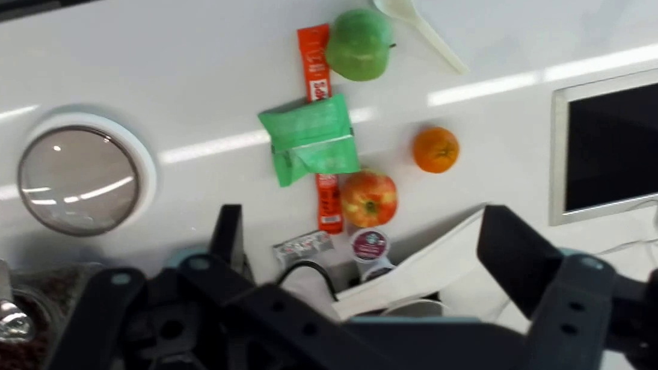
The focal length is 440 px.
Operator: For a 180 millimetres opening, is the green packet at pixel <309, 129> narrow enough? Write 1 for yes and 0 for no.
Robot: 1
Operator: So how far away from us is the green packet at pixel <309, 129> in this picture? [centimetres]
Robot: 49.1
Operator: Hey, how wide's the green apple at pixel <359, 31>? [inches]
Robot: 2.4
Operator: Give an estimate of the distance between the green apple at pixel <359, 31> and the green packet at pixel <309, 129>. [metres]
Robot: 0.116
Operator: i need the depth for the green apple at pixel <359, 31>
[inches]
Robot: 17.0
